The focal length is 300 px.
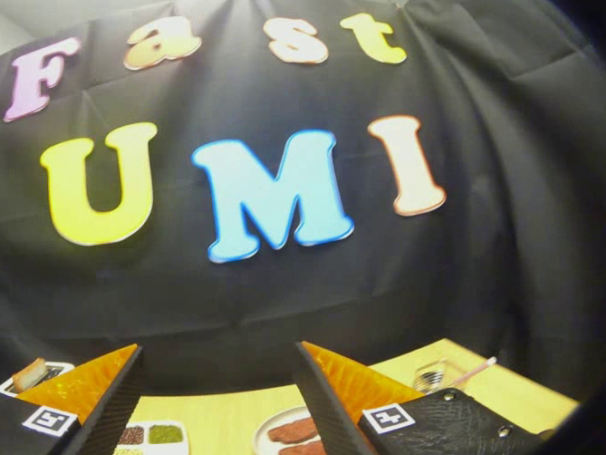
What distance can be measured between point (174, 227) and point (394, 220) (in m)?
0.55

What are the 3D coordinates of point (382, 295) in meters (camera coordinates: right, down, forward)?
(0.216, 0.196, 0.745)

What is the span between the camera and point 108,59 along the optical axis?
575mm

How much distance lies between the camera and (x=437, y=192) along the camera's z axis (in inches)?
31.57

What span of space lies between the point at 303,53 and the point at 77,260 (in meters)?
0.88

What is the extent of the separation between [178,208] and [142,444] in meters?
0.57

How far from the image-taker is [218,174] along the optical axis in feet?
2.10

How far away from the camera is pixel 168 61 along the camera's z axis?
625mm

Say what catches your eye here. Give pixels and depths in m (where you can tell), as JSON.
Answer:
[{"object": "white divided dish", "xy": [149, 446], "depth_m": 0.321}, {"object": "white plate", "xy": [261, 440], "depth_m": 0.365}, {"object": "thin pale stick", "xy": [475, 371]}, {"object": "clear glass cup", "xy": [434, 376]}, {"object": "small white tray", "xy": [60, 370]}]

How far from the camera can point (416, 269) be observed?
0.78 metres

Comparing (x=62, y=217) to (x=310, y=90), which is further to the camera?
(x=310, y=90)

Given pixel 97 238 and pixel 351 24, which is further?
pixel 351 24

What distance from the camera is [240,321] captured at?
0.63 metres

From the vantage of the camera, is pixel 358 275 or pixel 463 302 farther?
pixel 463 302

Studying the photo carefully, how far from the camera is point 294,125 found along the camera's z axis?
0.70 meters

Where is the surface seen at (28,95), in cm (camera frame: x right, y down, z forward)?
(-74.7, -46.5, 49.5)

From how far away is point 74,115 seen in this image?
1.781 feet

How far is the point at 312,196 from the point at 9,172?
802mm
